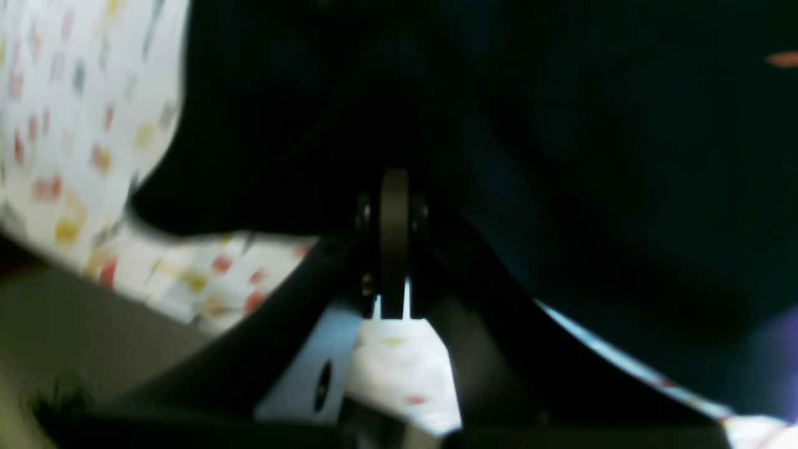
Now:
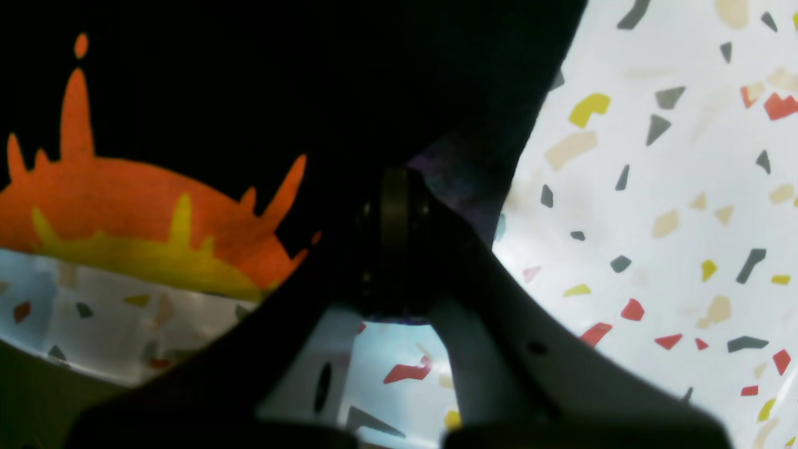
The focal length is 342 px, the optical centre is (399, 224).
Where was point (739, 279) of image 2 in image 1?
out of view
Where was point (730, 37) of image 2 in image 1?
out of view
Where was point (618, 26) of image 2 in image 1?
out of view
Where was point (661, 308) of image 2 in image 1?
out of view
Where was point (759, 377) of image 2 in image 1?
out of view
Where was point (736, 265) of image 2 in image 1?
out of view
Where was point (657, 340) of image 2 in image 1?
out of view
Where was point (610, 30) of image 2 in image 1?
out of view
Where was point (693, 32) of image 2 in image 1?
out of view
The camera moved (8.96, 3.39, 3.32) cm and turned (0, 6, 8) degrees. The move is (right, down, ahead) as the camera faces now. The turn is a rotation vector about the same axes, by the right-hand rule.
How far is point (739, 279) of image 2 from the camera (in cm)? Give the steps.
In image 1: out of view, so can't triangulate
Depth by eye: about 11.7 cm
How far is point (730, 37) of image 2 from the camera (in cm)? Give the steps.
In image 1: out of view, so can't triangulate
Depth by eye: about 9.5 cm
